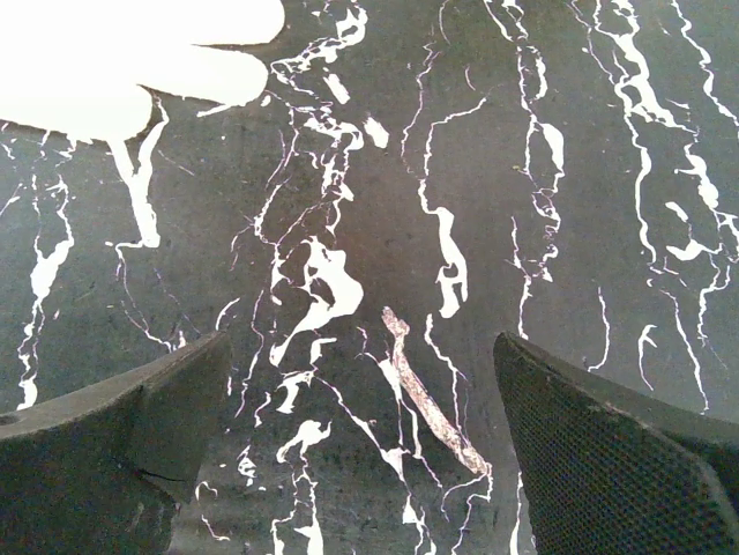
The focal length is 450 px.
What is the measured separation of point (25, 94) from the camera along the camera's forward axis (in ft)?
0.729

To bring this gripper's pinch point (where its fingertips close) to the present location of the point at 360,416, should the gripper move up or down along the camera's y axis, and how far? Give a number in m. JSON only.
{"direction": "down", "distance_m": 0.033}

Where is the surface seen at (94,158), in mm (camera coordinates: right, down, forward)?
(-134, -60, 218)

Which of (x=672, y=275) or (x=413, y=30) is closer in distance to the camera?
(x=672, y=275)

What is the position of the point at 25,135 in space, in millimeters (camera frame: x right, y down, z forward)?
(-171, -73, 222)

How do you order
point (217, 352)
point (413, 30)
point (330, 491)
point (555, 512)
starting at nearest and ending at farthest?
point (555, 512) < point (217, 352) < point (330, 491) < point (413, 30)

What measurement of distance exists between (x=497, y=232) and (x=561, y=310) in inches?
1.74

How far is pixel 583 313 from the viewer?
19.4 centimetres

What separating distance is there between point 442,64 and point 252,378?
18.7cm

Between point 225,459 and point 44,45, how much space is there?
22.8cm

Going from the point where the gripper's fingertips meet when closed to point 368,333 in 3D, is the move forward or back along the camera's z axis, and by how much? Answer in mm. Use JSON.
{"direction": "forward", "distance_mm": 41}

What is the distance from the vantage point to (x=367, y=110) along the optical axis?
229mm

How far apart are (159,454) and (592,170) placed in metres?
0.216

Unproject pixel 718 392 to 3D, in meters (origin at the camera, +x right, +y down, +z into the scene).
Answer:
(0.142, 0.045, 0.183)

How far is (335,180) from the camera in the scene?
215mm

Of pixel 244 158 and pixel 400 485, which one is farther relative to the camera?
pixel 244 158

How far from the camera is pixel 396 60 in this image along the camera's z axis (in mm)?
240

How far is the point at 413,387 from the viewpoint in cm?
18.3

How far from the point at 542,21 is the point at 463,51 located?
52mm

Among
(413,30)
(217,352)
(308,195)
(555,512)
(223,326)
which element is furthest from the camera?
(413,30)

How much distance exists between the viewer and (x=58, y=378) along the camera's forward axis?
0.183m

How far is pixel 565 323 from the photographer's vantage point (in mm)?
192

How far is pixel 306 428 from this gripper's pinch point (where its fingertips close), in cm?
5.2

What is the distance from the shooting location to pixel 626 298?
19.6 cm

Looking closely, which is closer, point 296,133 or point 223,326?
point 223,326

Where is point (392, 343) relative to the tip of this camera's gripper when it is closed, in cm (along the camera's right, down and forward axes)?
(1.1, 0.6, 4.0)

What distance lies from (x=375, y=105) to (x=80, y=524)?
0.210 meters
